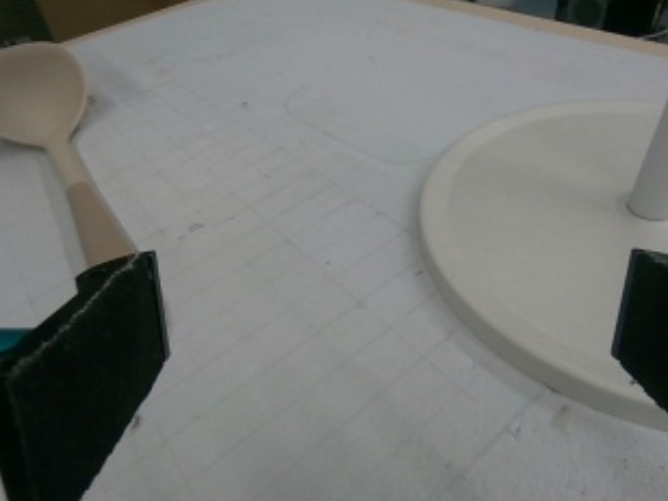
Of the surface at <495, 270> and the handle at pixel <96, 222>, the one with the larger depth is the handle at pixel <96, 222>.
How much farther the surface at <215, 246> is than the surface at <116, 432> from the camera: 17.4 centimetres.
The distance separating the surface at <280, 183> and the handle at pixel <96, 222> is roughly 10.4 centimetres.
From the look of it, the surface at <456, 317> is 19.7 centimetres from the camera.
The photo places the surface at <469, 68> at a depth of 36.4 centimetres.
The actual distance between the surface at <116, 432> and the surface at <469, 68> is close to 36.4 centimetres.
